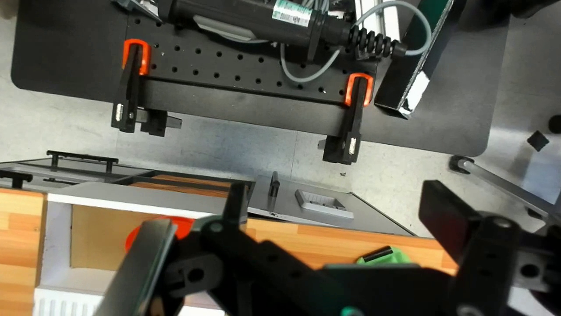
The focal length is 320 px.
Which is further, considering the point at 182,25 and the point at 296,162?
the point at 296,162

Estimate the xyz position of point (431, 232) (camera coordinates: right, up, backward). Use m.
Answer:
(0.071, -0.034, -0.150)

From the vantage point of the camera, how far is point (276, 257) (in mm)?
91

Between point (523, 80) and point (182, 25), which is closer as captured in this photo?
point (182, 25)

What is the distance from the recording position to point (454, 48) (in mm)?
405

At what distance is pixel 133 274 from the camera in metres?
0.091

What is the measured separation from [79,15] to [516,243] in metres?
0.493

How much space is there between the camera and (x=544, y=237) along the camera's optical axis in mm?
114

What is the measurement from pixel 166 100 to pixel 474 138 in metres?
0.394

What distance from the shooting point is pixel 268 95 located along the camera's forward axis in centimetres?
41.0

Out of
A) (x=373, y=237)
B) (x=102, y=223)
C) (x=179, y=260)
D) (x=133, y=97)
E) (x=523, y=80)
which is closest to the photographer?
(x=179, y=260)

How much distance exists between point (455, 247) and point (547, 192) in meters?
1.321

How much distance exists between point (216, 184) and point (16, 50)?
66.9 cm

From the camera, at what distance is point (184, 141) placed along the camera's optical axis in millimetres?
1179

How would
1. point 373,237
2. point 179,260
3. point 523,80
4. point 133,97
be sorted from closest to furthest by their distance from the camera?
point 179,260
point 133,97
point 373,237
point 523,80

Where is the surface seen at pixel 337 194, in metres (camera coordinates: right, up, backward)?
(0.187, -0.115, -1.048)

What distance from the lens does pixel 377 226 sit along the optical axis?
62.7cm

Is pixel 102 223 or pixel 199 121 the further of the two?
pixel 199 121

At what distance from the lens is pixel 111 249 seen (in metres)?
0.655

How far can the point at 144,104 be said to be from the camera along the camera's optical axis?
1.364 feet

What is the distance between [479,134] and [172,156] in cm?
101.4

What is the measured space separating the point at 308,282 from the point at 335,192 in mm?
1055

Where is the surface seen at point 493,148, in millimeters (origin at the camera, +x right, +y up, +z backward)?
(746, 36, -1124)
